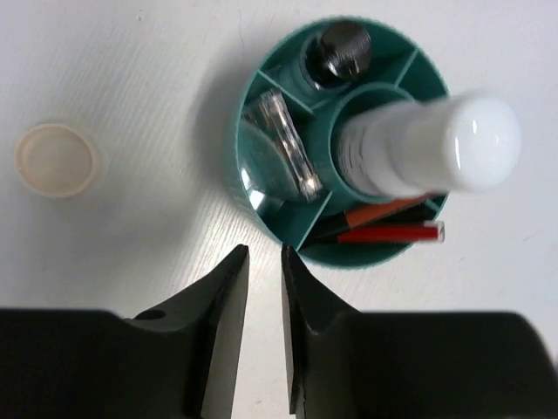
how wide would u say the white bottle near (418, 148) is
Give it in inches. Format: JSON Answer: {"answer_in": 1.4}
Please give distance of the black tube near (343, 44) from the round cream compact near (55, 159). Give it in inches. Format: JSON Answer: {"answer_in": 8.0}
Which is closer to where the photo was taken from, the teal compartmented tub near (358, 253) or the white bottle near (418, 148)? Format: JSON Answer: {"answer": "white bottle"}
